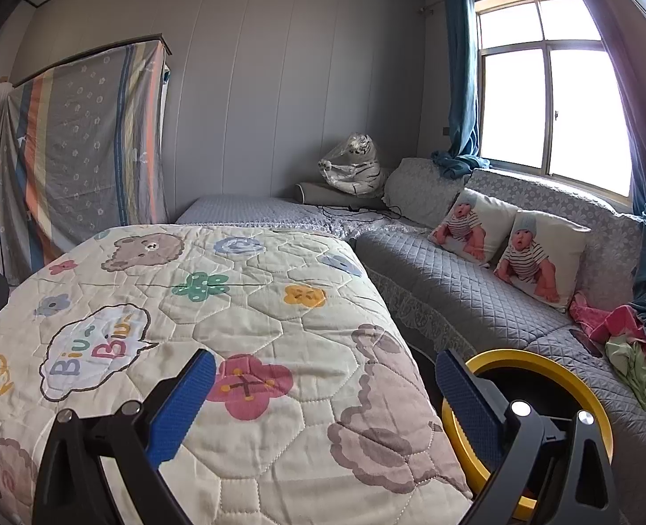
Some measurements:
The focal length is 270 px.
Which is closer to the camera if you compare the spot at pixel x=280, y=381 and the yellow-rimmed bin at x=549, y=384? Tell me briefly.
Closer: the spot at pixel x=280, y=381
The spot at pixel x=333, y=77 — depth? Tell me briefly.
Around 191.6 centimeters.
Compared with the spot at pixel x=354, y=411, is the spot at pixel x=309, y=105 closer to the camera?
No.
For my depth test, please say which of the spot at pixel x=541, y=329 and the spot at pixel x=271, y=271 is the farther object. Tell me briefly.
The spot at pixel x=541, y=329, I'd say.
Let me check the distance from the spot at pixel x=493, y=198 to the yellow-rimmed bin at x=549, y=384. Tell me briefly.
Looks like 117.0 centimeters.
Give an estimate of the distance between the spot at pixel x=541, y=329 and the spot at pixel x=333, y=77. Tell me briefly.
About 227.1 centimeters.
How far does the camera sit from the spot at pixel x=493, y=198? Tell me briefly.
Depth: 118.0 centimeters.
